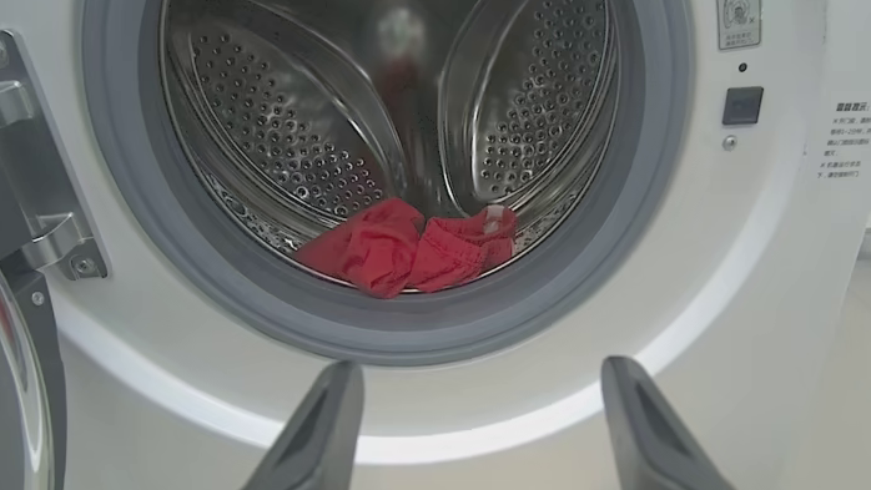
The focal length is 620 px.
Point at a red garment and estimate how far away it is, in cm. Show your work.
Position in the image: (468, 245)
Opposite edges: (415, 258), (511, 238)
Size in pixels = √((511 − 415)² + (258 − 238)²) = 98 px
Physical size ≈ 7.3 cm
Depth = focal length × physical size / size in pixels = 620 × 7.3 / 98 = 46.2 cm
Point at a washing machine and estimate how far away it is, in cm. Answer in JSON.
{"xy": [80, 57], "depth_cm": 30.0}
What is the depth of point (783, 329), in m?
0.410
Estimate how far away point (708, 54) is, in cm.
33.2
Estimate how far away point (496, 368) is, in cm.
42.4
